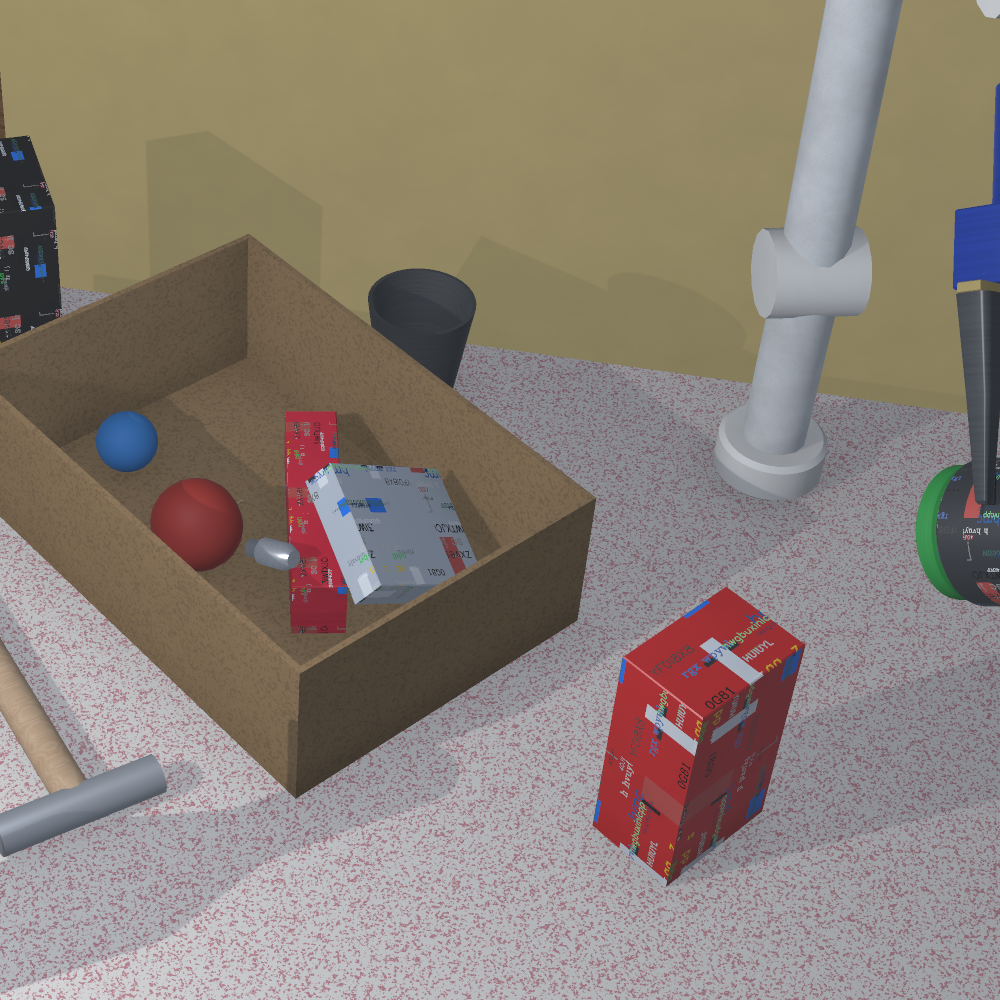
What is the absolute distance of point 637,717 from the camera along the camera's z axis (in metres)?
1.309

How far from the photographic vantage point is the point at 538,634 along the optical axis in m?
1.509

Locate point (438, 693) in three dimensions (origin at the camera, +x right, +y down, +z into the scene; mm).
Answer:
(-42, 131, 1454)

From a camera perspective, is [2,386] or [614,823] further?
[2,386]

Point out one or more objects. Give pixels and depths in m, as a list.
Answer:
- plug (273, 553): 1.473 m
- cup (424, 312): 1.709 m

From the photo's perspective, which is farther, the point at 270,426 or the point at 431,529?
the point at 270,426

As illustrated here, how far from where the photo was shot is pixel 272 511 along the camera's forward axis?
5.223ft

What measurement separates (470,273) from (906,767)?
28.32 inches

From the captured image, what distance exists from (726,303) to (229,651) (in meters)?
0.759

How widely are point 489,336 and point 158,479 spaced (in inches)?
19.99

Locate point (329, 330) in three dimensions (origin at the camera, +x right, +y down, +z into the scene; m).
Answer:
(-0.128, -0.128, 1.612)

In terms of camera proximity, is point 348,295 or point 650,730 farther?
point 348,295

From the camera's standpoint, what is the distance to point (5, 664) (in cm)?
142.8

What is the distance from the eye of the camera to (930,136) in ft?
6.001

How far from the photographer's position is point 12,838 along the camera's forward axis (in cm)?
132.9

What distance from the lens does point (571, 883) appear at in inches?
53.78

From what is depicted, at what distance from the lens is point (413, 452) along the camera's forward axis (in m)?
1.598

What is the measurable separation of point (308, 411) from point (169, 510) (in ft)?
0.515
